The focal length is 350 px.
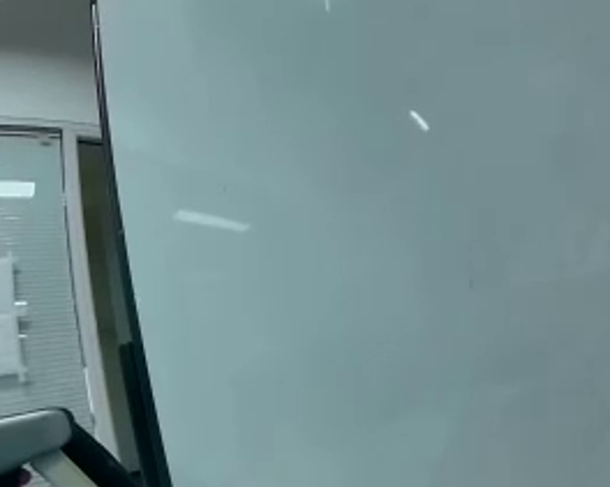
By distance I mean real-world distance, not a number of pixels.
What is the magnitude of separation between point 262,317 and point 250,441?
3.28 inches

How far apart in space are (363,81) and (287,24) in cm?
7.2

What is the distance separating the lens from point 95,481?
152mm

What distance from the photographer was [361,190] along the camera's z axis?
0.556ft

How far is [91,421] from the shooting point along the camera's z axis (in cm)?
97.7

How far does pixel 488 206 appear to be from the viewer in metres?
0.134

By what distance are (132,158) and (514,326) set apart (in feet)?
1.106

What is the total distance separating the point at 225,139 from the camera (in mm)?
235

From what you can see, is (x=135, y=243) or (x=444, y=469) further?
(x=135, y=243)

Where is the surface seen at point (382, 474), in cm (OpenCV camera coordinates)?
(4.2, 10.4, 14.3)

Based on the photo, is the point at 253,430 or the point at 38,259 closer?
the point at 253,430

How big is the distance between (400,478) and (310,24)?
236mm

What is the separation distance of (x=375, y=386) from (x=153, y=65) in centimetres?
33.1

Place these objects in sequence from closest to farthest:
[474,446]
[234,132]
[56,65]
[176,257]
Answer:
[474,446] → [234,132] → [176,257] → [56,65]

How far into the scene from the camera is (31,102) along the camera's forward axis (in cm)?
135.8

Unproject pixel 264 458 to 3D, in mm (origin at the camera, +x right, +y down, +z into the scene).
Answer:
(-20, 131, 188)

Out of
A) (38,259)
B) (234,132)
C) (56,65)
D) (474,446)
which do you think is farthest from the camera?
(56,65)

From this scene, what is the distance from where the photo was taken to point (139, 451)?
10.59 inches

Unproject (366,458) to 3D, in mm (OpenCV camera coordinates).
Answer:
(34, 100, 149)

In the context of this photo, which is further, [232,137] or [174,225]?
[174,225]

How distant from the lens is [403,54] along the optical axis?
0.161 metres

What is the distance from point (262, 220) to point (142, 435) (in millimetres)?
241

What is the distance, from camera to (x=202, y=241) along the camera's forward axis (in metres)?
0.244
